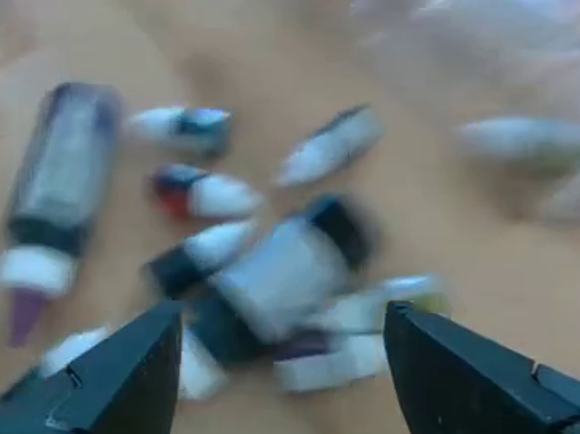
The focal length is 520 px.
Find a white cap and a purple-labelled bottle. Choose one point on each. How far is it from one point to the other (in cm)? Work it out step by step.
White cap: pixel (37, 267), depth ~ 21.0 cm
Purple-labelled bottle: pixel (62, 177), depth ~ 22.2 cm
Offset across the image ~ 3.9 cm
Depth offset = 22.2 - 21.0 = 1.2 cm
Total distance = sqrt(offset across the image**2 + depth offset**2) = sqrt(3.9**2 + 1.2**2) = 4.1 cm
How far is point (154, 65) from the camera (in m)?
0.284
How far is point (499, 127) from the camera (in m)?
0.221
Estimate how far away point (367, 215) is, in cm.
23.2
